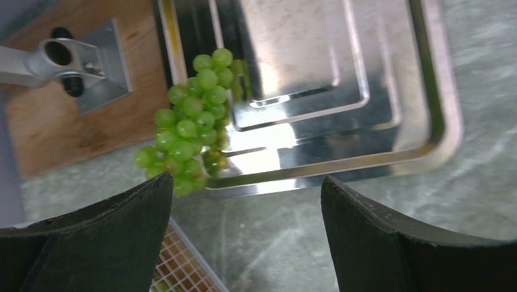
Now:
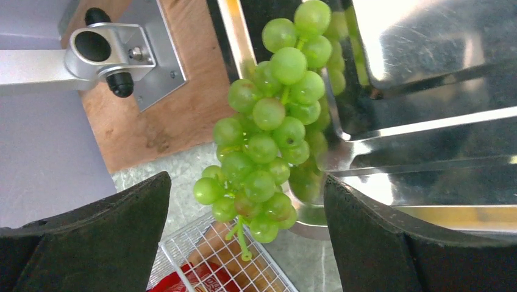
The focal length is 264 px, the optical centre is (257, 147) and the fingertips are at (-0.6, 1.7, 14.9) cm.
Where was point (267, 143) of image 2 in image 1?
[190, 124]
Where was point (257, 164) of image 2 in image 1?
[182, 137]
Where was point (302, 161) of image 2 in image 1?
[211, 142]
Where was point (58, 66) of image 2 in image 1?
[17, 62]
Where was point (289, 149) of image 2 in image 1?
[203, 132]
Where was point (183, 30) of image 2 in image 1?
[134, 56]
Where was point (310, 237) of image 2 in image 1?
[213, 199]
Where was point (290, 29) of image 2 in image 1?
[209, 61]
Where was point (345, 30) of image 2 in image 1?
[241, 71]
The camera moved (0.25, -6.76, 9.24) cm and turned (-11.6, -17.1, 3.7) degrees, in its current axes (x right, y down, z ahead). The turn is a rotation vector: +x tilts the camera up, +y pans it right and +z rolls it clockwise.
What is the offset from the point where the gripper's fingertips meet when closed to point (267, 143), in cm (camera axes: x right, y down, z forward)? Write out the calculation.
In image 1: (190, 124)
Lens distortion: small
Corrected for the turn = (190, 124) rotated by (11.6, 17.1, -3.7) degrees = (266, 72)
Parallax in y = 72 - 143 = -71 px
Pixels from centre = 72 - 147 = -75 px
Depth = (focal length * move down - pixels from centre * move ahead) / parallax = (264 * (-6.76) - (-75) * 9.24) / (-71) = (-1784.64 - (-693)) / (-71) = -1091.64 / (-71) = 15.4 cm
Right of the camera = (x - centre x) * depth / focal length = (267 - 257) * 15.4 / 264 = 0.6 cm
Down from the camera = (y - centre y) * depth / focal length = (143 - 147) * 15.4 / 264 = -0.2 cm
Offset = (right, down, depth) - fingertips = (0.6, -0.2, 15.4) - (-0.6, 1.7, 14.9) = (1.2, -1.9, 0.5) cm
Between the fingers? no
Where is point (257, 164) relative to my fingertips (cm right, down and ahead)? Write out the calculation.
In image 1: (182, 137)
Lens distortion: small
Corrected for the turn = (182, 137) rotated by (11.6, 17.1, -3.7) degrees = (260, 86)
Parallax in y = 86 - 164 = -78 px
Pixels from centre = 86 - 147 = -61 px
Depth = (focal length * move down - pixels from centre * move ahead) / parallax = (264 * (-6.76) - (-61) * 9.24) / (-78) = (-1784.64 - (-563.64)) / (-78) = -1221 / (-78) = 15.7 cm
Right of the camera = (x - centre x) * depth / focal length = (257 - 257) * 15.7 / 264 = 0.0 cm
Down from the camera = (y - centre y) * depth / focal length = (164 - 147) * 15.7 / 264 = 1.0 cm
Offset = (right, down, depth) - fingertips = (0.0, 1.0, 15.7) - (-0.6, 1.7, 14.9) = (0.6, -0.7, 0.8) cm
Between the fingers? maybe
